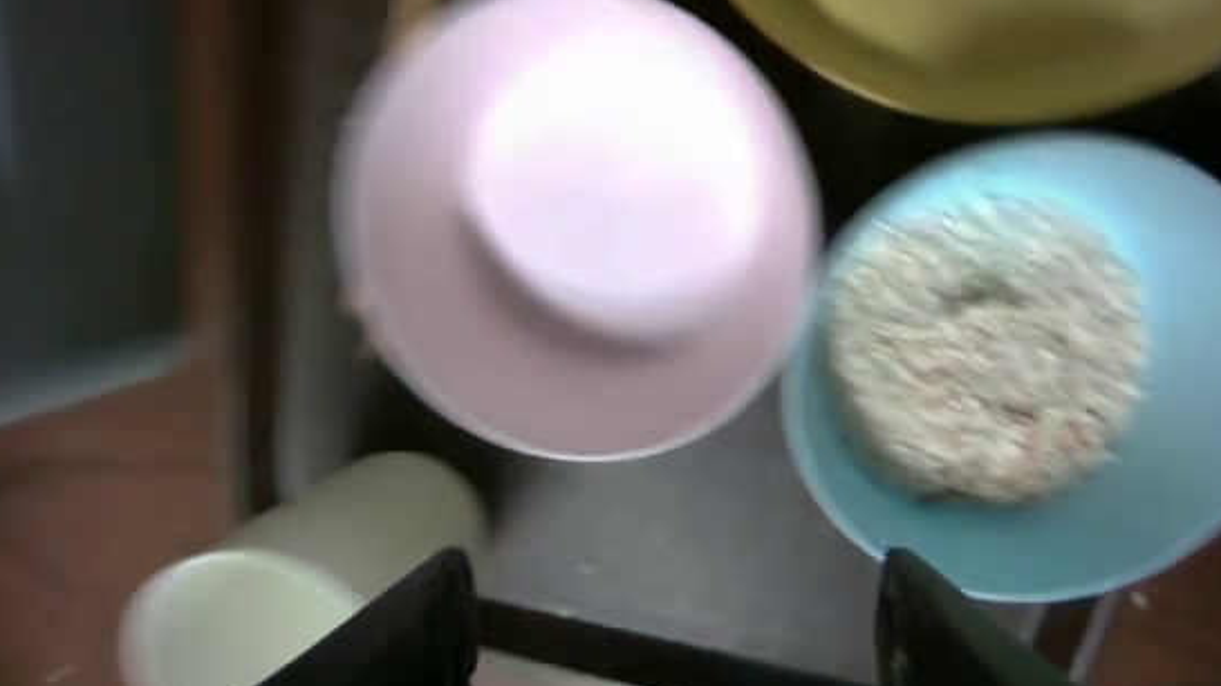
(1) Estimate the camera's range to the small white cup at (272, 586). Use inches. A rough figure will do. Format: JSON
Solution: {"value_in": 8}
(2) More than 5 inches wide: is that true of the rice at (986, 348)? Format: JSON
Solution: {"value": false}
(3) how far is it the small white cup at (272, 586) to the white bowl at (574, 202)
Use inches. A rough figure will do. Format: JSON
Solution: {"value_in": 5}
(4) What's the straight distance from the light-blue bowl at (1213, 395) over to the rice at (986, 348) in inches? A rough figure will do. Format: JSON
Solution: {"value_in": 2}
